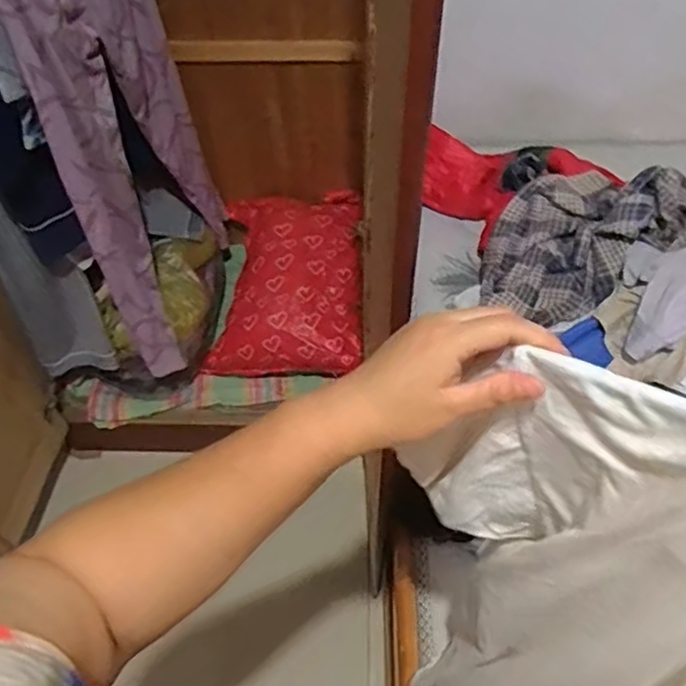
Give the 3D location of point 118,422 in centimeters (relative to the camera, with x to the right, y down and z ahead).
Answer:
(-52.8, 18.6, 154.7)

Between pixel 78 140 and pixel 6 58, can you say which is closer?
pixel 6 58

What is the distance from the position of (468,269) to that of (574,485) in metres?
0.966

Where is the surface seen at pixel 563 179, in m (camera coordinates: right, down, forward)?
(0.408, -0.303, 1.212)

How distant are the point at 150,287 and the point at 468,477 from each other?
99.1 cm

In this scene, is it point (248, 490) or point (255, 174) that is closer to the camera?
point (248, 490)

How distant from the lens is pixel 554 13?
4.186 ft

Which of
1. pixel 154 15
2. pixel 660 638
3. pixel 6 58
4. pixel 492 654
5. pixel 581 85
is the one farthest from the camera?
pixel 581 85

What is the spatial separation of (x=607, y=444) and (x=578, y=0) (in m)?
1.194

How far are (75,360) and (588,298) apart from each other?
1.053m

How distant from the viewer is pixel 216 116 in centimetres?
142.0

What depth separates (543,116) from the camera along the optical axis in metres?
1.420

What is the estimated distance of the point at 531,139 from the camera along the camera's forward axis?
4.759 feet

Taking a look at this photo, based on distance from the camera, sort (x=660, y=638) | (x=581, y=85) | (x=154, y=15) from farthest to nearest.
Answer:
(x=581, y=85) → (x=154, y=15) → (x=660, y=638)

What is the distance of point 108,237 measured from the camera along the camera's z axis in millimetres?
1156

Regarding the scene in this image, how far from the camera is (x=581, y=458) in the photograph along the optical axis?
15.41 inches

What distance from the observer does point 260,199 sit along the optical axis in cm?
157.8

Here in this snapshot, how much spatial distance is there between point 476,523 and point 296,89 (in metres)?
1.161

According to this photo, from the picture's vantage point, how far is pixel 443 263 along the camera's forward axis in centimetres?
134.5

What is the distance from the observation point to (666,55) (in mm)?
1346

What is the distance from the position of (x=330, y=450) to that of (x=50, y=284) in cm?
104.1

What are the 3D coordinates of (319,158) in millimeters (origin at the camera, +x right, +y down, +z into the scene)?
(-55, -438, 1554)

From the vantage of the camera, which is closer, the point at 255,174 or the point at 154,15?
the point at 154,15
